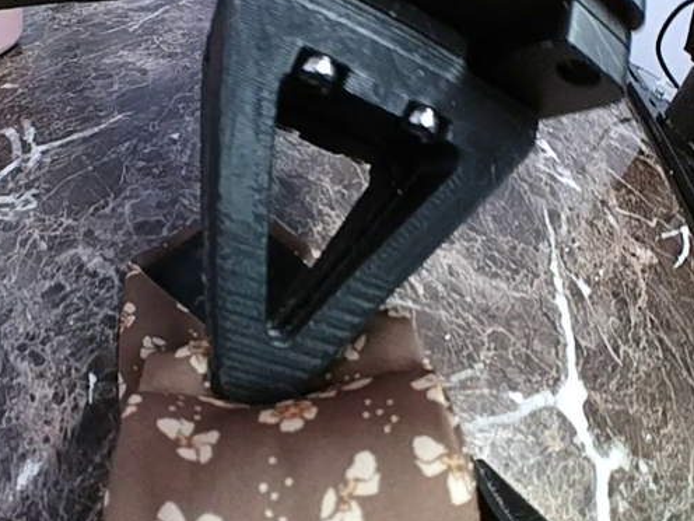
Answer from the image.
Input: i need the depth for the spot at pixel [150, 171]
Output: 6.5 inches
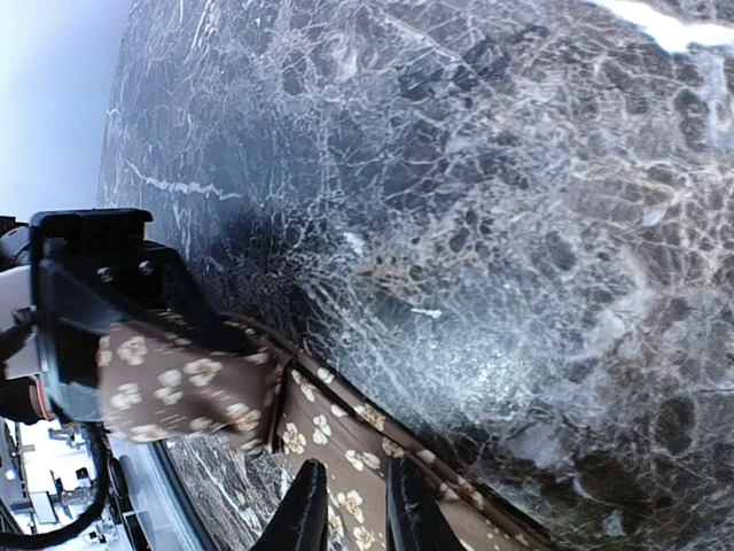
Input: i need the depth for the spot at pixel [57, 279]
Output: 4.6 inches
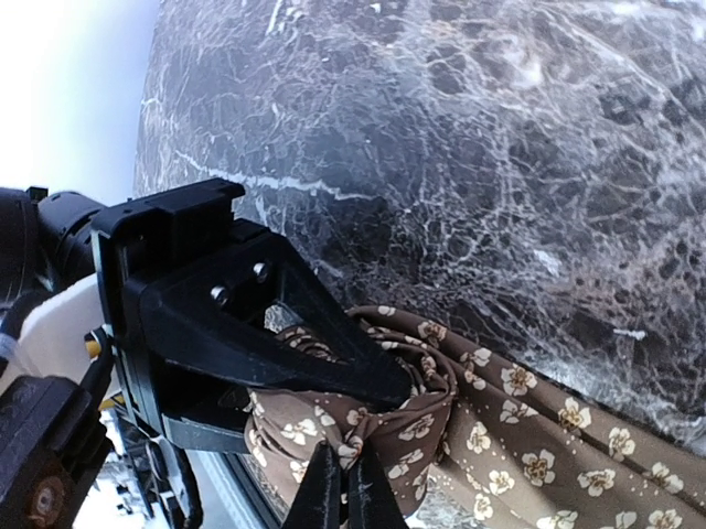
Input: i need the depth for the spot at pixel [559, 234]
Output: 3.4 inches
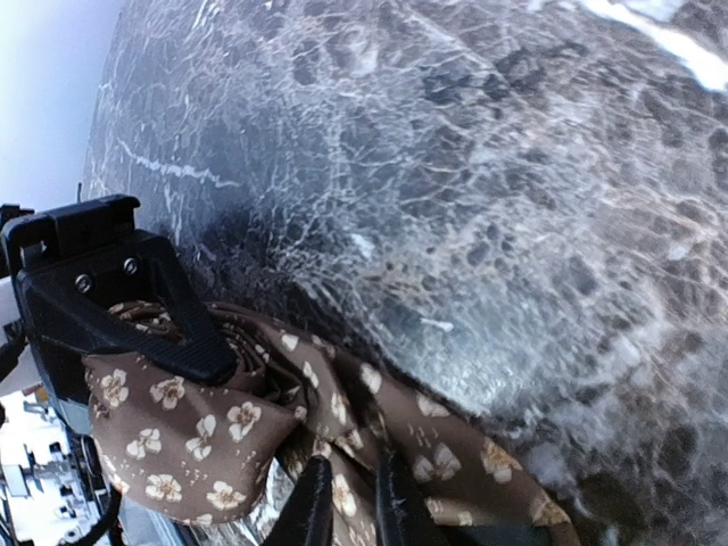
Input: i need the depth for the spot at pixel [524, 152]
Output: 2.8 inches
